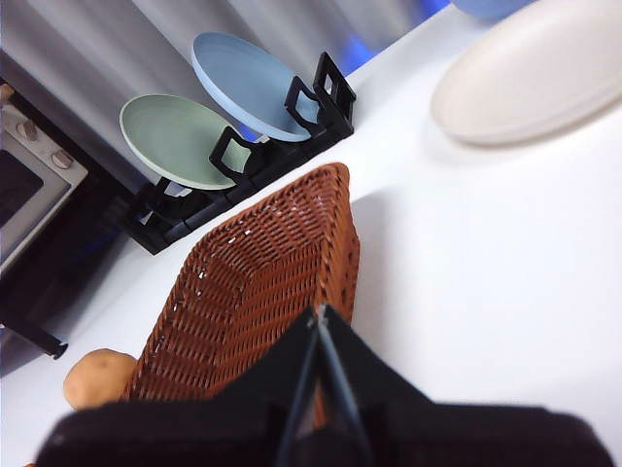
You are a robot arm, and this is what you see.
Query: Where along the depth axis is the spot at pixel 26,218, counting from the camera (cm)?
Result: About 74.1 centimeters.
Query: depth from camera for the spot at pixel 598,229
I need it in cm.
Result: About 25.9 centimeters.
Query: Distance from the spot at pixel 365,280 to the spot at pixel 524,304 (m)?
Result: About 0.131 meters.
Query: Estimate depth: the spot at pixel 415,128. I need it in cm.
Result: About 48.4 centimeters.
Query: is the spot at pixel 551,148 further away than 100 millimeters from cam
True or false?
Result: True.
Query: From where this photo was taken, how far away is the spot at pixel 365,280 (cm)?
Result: About 35.9 centimeters.
